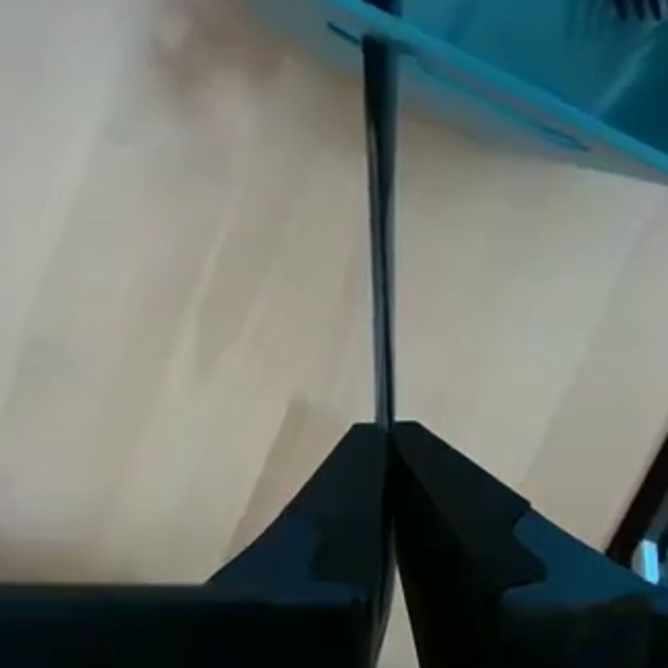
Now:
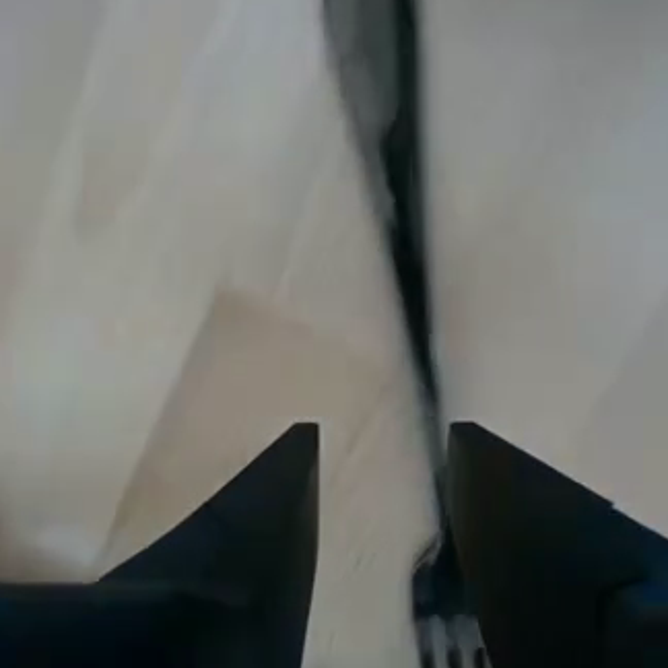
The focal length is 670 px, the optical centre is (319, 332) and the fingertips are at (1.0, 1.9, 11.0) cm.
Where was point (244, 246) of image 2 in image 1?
[307, 374]
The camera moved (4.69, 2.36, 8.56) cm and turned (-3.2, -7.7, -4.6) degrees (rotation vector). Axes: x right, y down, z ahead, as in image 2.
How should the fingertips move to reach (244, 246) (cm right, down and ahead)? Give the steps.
In image 1: (307, 374)
Lens distortion: small
Without the rotation = (307, 374) rotated by (3.2, 7.7, 4.6) degrees = (395, 339)
Parallax in x = 395 − 244 = 151 px
Pixels from centre = 395 − 319 = 76 px
Depth = (focal length × move right − pixels from centre × move ahead) / parallax = (670 × 4.69 − 76 × 8.56) / 151 = (3142.3 − 650.56) / 151 = 2491.74 / 151 = 16.5 cm
Right of the camera = (x − centre x) × depth / focal length = (244 − 319) × 16.5 / 670 = -1.8 cm
Down from the camera = (y − centre y) × depth / focal length = (246 − 332) × 16.5 / 670 = -2.1 cm
From the fingertips = (right, down, depth) − fingertips = (-1.8, -2.1, 16.5) − (1.0, 1.9, 11.0) = (-2.8, -4.0, 5.5) cm
Is that point where the fingertips would close? no
